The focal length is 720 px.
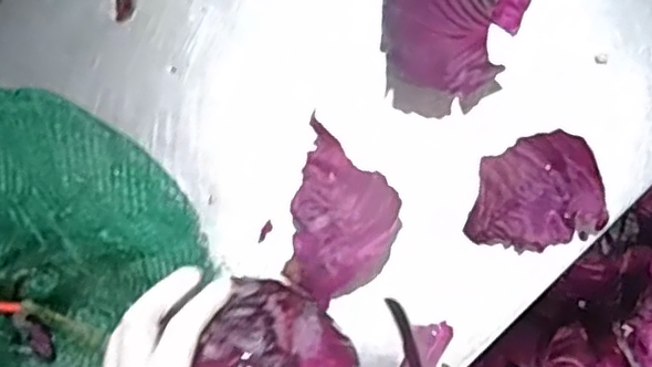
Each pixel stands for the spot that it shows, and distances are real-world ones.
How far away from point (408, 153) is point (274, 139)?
109 mm

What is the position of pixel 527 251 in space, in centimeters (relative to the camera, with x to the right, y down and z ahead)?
(15.5, 5.2, 53.8)

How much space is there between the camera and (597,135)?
0.557 metres

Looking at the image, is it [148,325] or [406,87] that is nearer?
[148,325]

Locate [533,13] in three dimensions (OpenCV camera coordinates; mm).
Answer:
(172, -140, 585)

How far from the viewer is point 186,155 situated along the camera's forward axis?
1.951ft

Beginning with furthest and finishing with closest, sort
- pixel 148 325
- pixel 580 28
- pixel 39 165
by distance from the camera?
pixel 580 28 → pixel 39 165 → pixel 148 325

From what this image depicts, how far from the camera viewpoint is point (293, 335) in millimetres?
426

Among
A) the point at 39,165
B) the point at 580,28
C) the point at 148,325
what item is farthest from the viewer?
the point at 580,28

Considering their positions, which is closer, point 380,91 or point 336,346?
point 336,346

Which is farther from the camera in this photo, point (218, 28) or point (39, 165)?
point (218, 28)

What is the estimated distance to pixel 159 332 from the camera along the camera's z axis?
1.365ft

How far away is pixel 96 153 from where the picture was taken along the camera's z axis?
0.532 m

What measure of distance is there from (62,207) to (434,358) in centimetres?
28.5

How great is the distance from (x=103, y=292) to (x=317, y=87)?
23.2 centimetres

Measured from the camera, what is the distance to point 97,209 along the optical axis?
514 millimetres

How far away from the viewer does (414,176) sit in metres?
0.570

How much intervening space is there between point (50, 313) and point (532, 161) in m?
0.381

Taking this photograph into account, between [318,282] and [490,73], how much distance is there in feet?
0.690

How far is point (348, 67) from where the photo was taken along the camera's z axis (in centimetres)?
60.1

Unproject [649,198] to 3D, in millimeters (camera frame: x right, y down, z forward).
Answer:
(460, 21, 982)

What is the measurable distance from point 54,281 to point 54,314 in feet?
0.083

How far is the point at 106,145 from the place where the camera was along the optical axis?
53.6 cm
